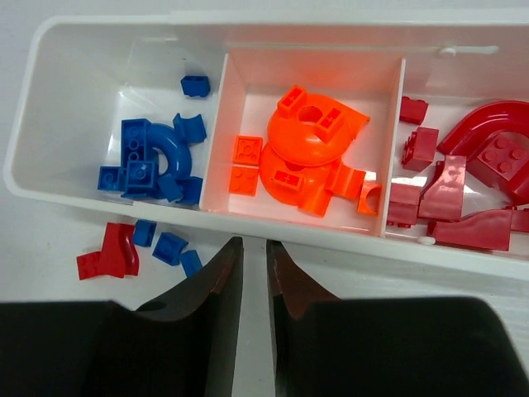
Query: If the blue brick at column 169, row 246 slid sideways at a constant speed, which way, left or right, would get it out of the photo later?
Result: right
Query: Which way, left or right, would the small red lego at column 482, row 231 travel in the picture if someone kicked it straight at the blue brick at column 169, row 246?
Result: left
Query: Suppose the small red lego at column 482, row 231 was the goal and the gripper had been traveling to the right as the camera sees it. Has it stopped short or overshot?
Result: stopped short
